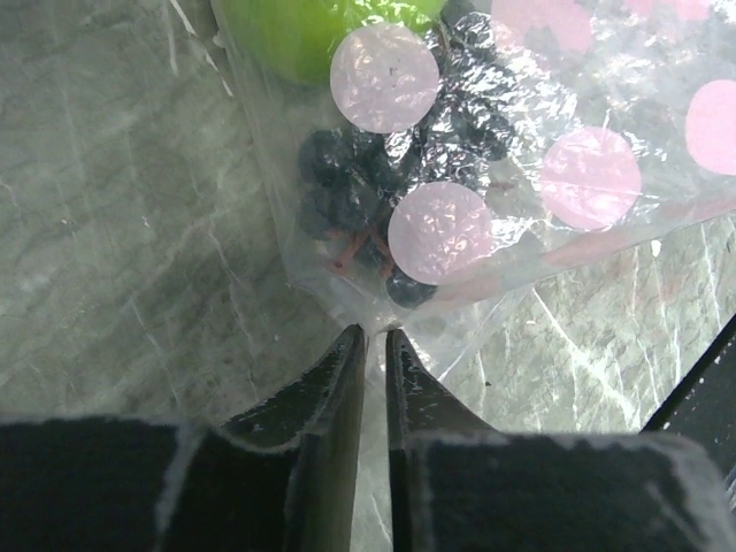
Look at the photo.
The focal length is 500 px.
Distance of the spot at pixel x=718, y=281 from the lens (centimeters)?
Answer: 29.3 cm
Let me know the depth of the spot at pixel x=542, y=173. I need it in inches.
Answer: 4.6 in
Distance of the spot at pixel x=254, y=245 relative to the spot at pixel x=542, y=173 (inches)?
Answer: 4.2 in
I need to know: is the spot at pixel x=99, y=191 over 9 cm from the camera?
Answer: yes
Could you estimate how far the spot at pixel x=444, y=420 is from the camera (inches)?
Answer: 3.1 in
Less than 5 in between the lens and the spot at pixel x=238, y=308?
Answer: no
